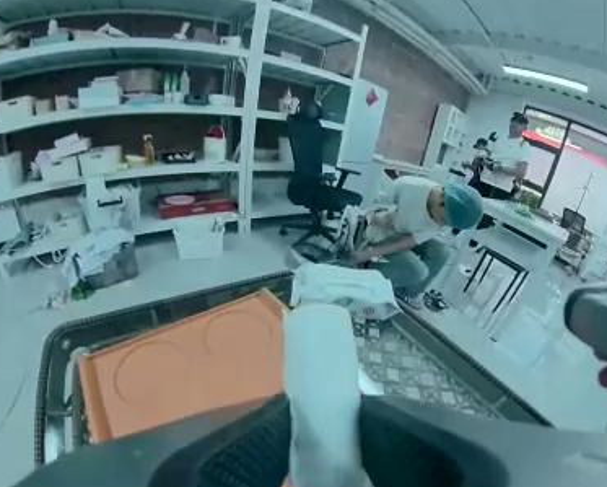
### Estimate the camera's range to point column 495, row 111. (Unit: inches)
153.0 in from the camera.

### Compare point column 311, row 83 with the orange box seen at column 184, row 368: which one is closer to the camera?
Pretty sure it's the orange box seen at column 184, row 368.

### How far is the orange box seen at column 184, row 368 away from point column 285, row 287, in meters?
Estimated: 0.284 m.

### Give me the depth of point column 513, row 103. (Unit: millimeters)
The depth is 3577 mm.

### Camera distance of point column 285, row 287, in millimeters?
490 mm from the camera.

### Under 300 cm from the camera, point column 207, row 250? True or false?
True.

